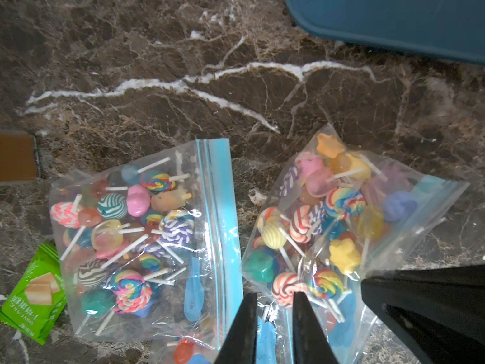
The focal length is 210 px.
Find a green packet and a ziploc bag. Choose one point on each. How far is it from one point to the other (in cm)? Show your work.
Green packet: pixel (30, 310), depth ≈ 19.0 cm
Ziploc bag: pixel (144, 221), depth ≈ 16.3 cm
Offset in the image plane ≈ 14.6 cm
Depth offset = 19.0 - 16.3 = 2.7 cm
Straight-line distance = √(offset in the image plane² + depth offset²) = √(14.6² + 2.7²) = 14.8 cm
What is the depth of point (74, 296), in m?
0.159
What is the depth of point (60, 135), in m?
0.188
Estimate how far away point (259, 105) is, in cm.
17.4
